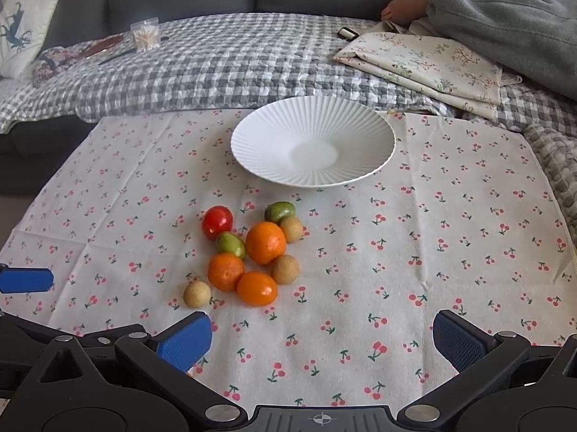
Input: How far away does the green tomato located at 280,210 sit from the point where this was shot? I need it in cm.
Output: 37.1 cm
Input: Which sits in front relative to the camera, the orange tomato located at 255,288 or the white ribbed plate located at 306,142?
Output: the orange tomato
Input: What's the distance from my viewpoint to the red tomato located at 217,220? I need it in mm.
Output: 352 mm
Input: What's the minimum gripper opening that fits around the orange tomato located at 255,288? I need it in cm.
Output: 3.8 cm
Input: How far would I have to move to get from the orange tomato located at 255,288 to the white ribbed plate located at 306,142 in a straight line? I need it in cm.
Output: 25.6 cm
